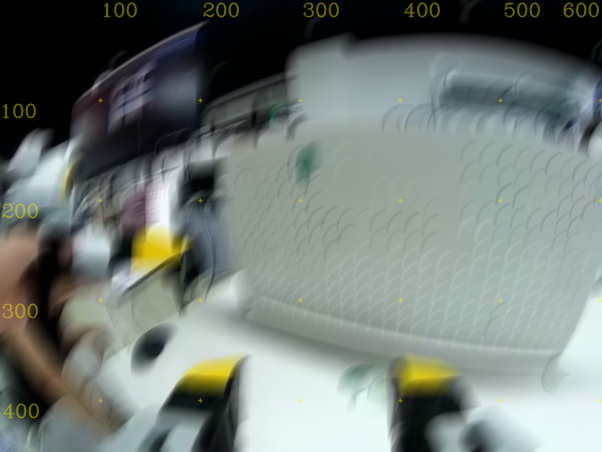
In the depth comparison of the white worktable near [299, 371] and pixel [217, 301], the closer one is the white worktable near [299, 371].
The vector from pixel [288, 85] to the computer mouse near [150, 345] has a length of 162.1 inches.
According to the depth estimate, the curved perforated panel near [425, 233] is 12.0 inches from the camera.
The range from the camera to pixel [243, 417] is 10.4 inches.
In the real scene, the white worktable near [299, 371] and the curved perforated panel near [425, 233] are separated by 11.6 inches, point to point.
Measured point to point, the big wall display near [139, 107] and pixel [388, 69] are 108.5 inches apart.
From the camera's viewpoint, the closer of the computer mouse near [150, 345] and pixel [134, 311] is the computer mouse near [150, 345].
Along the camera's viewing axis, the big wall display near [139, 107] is 21.1 inches out.
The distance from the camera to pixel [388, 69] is 90.7 inches.
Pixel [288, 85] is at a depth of 140.9 inches.
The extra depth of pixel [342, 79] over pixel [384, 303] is 86.8 inches.
